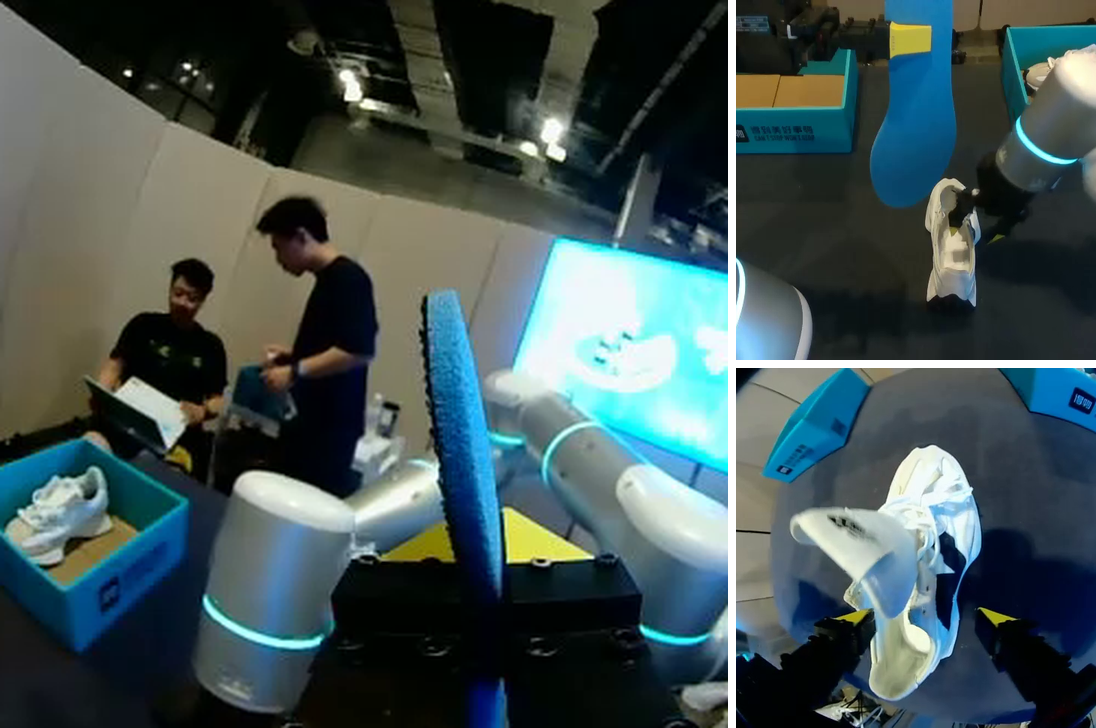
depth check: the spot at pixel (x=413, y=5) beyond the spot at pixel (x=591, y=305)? Yes.
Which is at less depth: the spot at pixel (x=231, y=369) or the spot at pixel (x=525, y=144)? The spot at pixel (x=231, y=369).
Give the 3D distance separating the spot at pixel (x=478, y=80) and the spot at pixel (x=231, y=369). 4.51 meters.
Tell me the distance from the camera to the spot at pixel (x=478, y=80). 4.78 meters.
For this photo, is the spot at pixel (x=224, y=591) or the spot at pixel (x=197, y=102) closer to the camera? The spot at pixel (x=224, y=591).
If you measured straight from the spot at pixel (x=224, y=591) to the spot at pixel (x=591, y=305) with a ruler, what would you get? 1.66 meters.
